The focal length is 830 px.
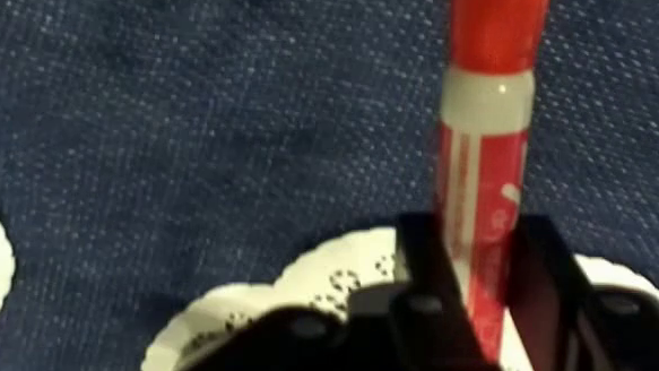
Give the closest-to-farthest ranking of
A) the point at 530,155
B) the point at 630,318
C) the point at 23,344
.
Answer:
the point at 630,318, the point at 530,155, the point at 23,344

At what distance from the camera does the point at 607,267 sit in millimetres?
291

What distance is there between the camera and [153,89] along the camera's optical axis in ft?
0.826

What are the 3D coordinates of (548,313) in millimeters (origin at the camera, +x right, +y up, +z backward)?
(37, -21, -139)

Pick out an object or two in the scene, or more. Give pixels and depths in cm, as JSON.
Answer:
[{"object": "red marker", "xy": [485, 109], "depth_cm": 14.6}]

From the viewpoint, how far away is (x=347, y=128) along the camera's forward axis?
10.28 inches

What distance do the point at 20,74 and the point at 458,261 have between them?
15.5 centimetres

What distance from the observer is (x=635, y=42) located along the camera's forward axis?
0.809 feet

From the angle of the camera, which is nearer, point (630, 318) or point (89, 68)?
point (630, 318)

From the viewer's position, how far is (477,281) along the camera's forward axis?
6.37 inches

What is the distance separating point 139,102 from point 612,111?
0.481 feet

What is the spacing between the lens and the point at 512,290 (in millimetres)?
160

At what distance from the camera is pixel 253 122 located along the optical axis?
0.853ft

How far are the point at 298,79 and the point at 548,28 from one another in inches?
2.99

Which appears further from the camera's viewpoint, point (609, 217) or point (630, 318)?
point (609, 217)

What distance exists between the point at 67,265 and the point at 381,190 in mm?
114

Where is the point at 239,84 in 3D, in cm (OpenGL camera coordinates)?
(-2.8, 3.1, -25.2)

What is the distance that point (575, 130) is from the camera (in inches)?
10.37
